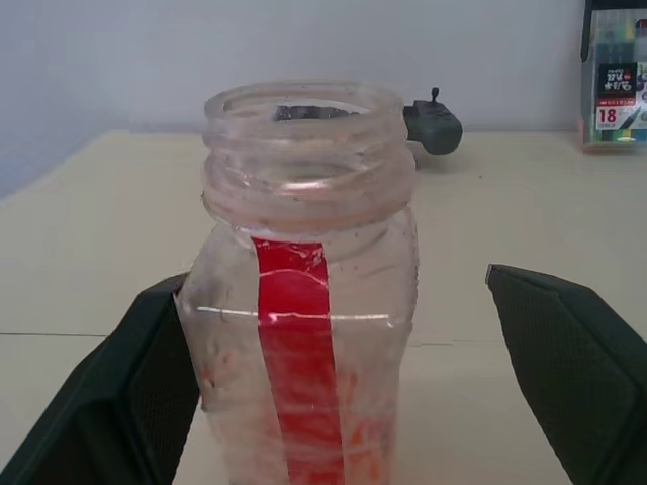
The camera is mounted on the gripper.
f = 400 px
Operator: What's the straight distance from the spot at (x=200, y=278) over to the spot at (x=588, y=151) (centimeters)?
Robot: They're about 53.7 centimeters apart.
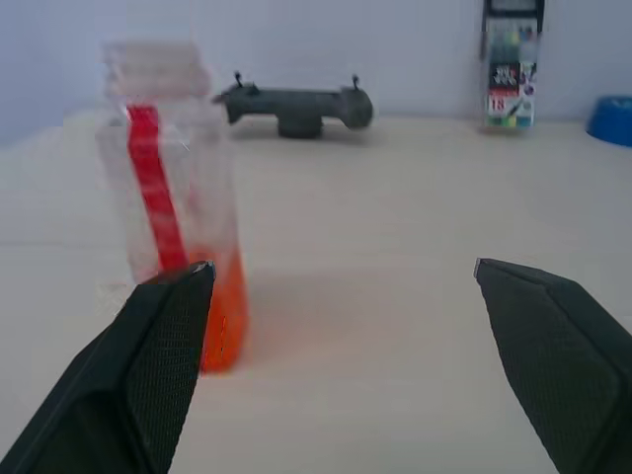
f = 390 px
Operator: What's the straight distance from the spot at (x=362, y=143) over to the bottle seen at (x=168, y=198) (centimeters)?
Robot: They're about 40.9 centimeters apart.
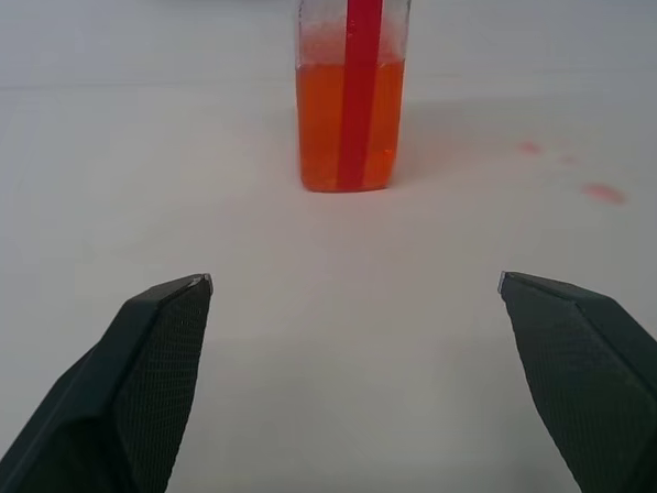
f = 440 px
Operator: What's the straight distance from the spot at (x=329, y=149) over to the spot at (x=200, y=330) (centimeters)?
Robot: They're about 10.8 centimeters apart.
